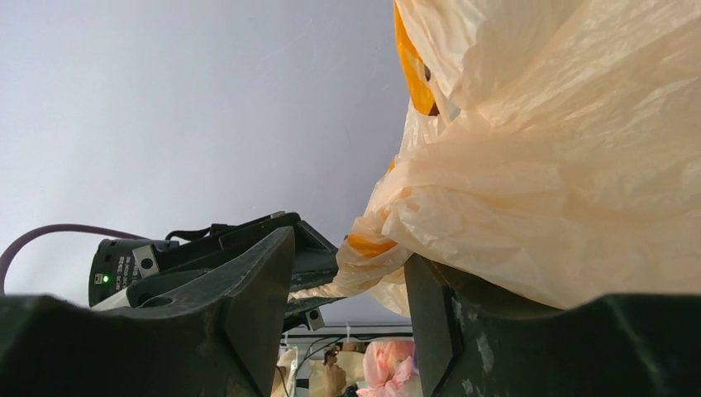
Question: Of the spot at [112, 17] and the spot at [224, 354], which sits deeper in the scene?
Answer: the spot at [112, 17]

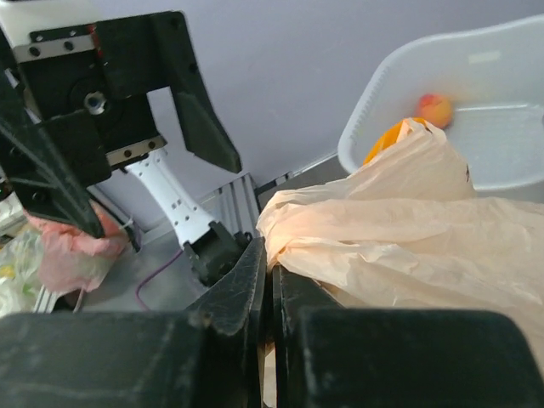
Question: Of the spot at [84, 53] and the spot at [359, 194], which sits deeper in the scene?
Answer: the spot at [84, 53]

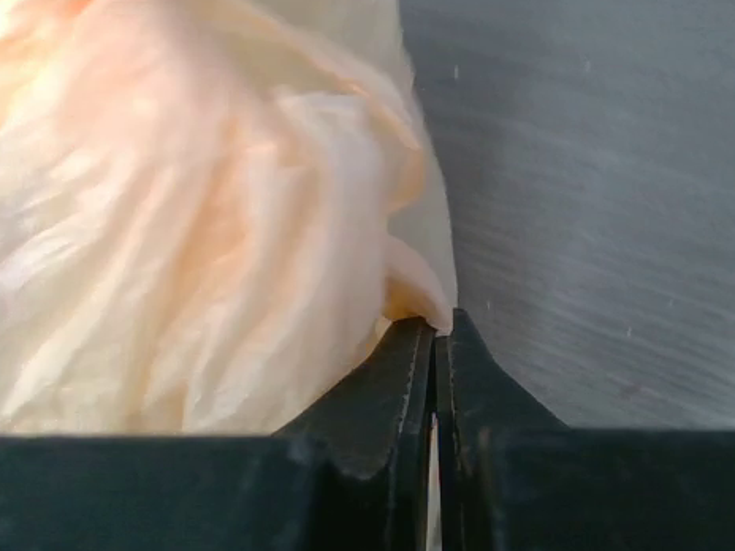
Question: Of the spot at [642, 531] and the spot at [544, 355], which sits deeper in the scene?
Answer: the spot at [544, 355]

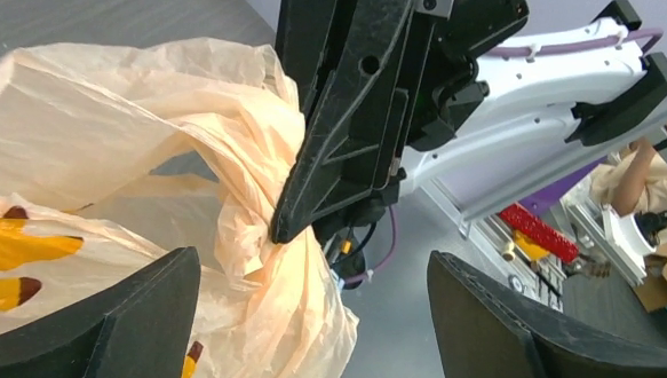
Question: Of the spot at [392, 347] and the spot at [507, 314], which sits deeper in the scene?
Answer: the spot at [392, 347]

